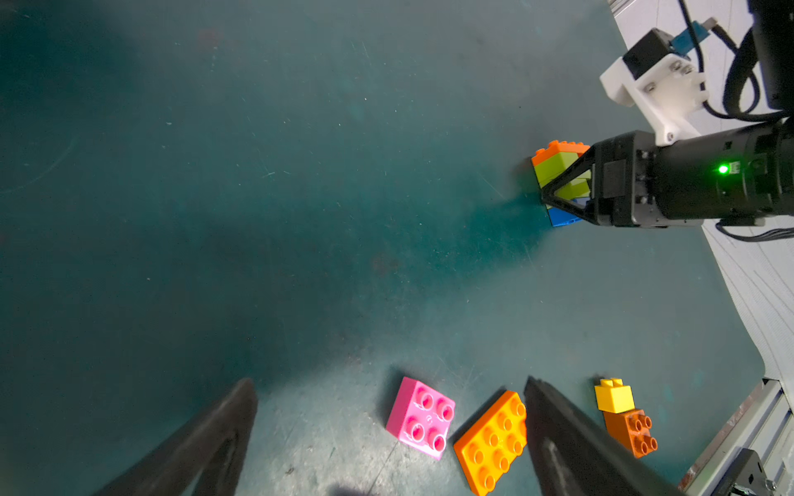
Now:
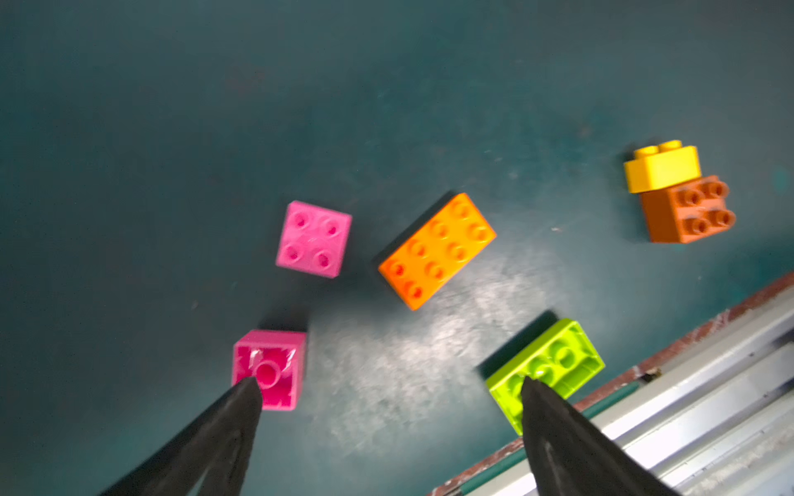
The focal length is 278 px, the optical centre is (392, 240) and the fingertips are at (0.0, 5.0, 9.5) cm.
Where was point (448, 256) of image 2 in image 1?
[510, 448]
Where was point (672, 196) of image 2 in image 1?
[626, 421]
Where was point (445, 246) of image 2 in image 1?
[507, 438]
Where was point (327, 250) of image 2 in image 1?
[441, 434]
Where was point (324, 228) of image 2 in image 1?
[440, 412]
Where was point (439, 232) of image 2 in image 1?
[504, 425]
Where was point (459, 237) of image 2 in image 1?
[516, 431]
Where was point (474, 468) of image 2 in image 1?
out of view
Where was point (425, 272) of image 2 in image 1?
[494, 461]
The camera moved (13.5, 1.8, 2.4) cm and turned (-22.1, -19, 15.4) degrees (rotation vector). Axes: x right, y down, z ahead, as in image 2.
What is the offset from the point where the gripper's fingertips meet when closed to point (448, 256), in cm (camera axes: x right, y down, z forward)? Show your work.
Same point in image 1: (510, 448)
Lens distortion: small
Without the rotation = (510, 448) rotated by (22.1, 19, -15.4) degrees = (649, 292)
Shift in x = 649 - 448 = 201 px
Pixels from centre = 649 - 392 = 257 px
Depth = (focal length * move right - pixels from centre * move ahead) / shift = (278 * 13.5 - 257 * 2.4) / 201 = (3753 - 616.8) / 201 = 3136.2 / 201 = 15.6 cm
Right of the camera = (x - centre x) * depth / focal length = (448 - 392) * 15.6 / 278 = 3.1 cm
Down from the camera = (y - centre y) * depth / focal length = (256 - 240) * 15.6 / 278 = 0.9 cm
From the fingertips = (right, down, depth) - fingertips = (3.1, 0.9, 15.6) - (0.0, 5.0, 9.5) = (3.1, -4.1, 6.1) cm
Between the fingers? no
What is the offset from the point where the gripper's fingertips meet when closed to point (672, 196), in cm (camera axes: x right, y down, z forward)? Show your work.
Same point in image 1: (626, 421)
Lens distortion: small
Without the rotation = (626, 421) rotated by (22.1, 19, -15.4) degrees = (834, 244)
Shift in x = 834 - 672 = 162 px
Pixels from centre = 834 - 392 = 442 px
Depth = (focal length * move right - pixels from centre * move ahead) / shift = (278 * 13.5 - 442 * 2.4) / 162 = (3753 - 1060.8) / 162 = 2692.2 / 162 = 16.6 cm
Right of the camera ≈ 16.8 cm
Down from the camera ≈ -2.5 cm
From the fingertips = (right, down, depth) - fingertips = (16.8, -2.5, 16.6) - (0.0, 5.0, 9.5) = (16.8, -7.5, 7.1) cm
Between the fingers? no
